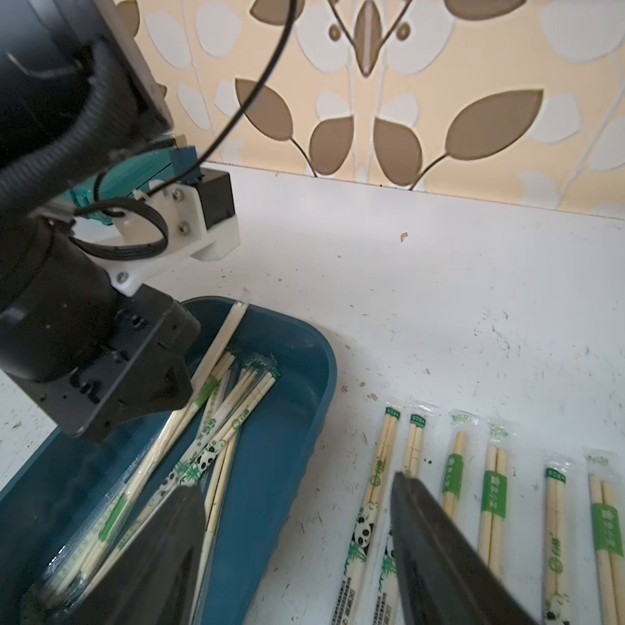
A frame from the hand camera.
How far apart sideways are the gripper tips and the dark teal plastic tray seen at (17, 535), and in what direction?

0.18 m left

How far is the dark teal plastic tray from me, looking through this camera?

0.23 m

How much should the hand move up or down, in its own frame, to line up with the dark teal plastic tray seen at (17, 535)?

0.14 m down

